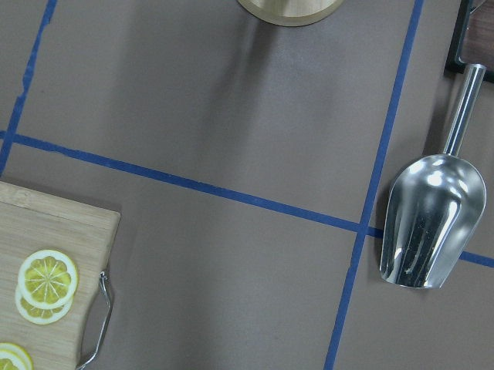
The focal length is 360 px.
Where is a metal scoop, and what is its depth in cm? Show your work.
Pixel: (436, 204)
Edge pixels: (420, 287), (457, 98)
Apparent size = sqrt((457 - 420)^2 + (287 - 98)^2) = 193 px
Real size ≈ 19.8 cm
Distance from the camera = focal length * real size / apparent size = 360 * 19.8 / 193 = 36.9 cm
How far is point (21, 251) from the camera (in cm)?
36.4
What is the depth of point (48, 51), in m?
0.393
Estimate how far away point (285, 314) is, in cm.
38.8
